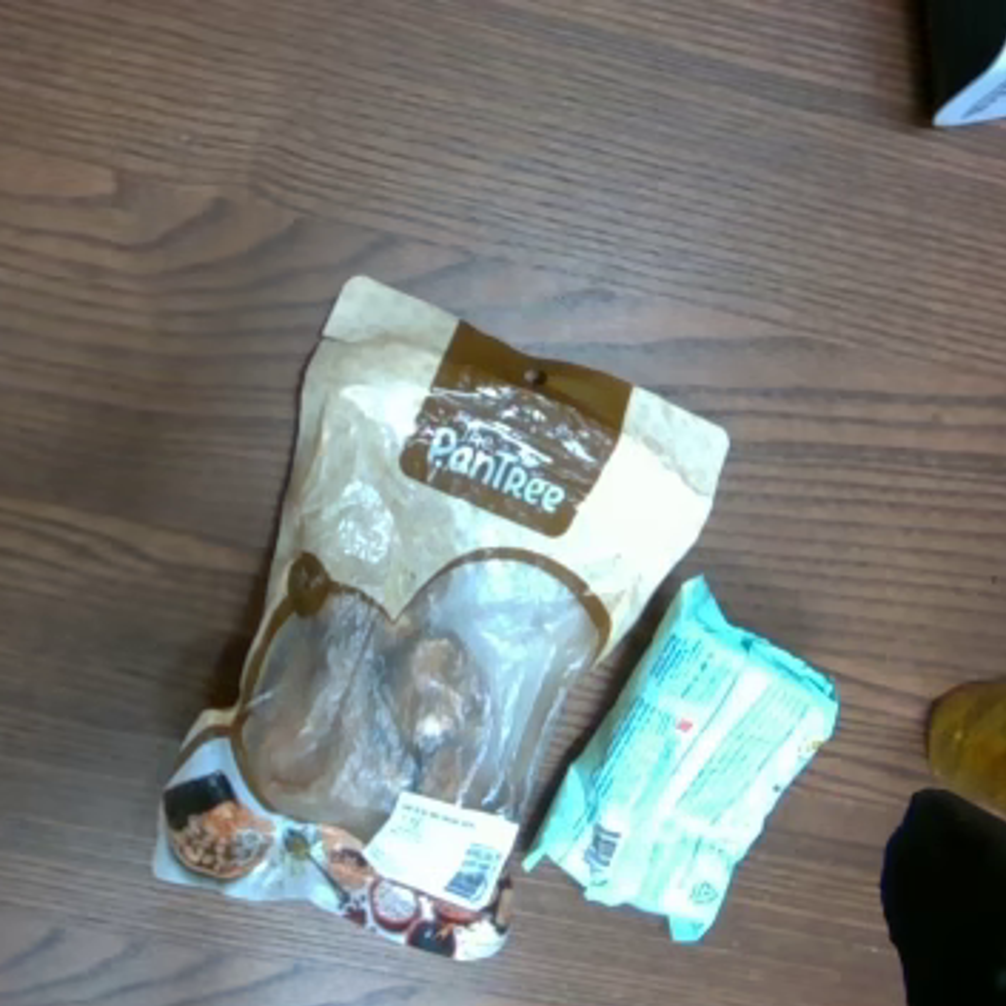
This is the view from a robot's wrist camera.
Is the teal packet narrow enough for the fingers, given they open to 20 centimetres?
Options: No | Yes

Yes

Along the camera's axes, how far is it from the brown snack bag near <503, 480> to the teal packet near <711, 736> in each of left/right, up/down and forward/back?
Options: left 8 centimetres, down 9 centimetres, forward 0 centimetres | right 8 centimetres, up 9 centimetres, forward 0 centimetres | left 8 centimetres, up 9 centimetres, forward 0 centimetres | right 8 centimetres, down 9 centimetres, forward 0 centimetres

right 8 centimetres, down 9 centimetres, forward 0 centimetres

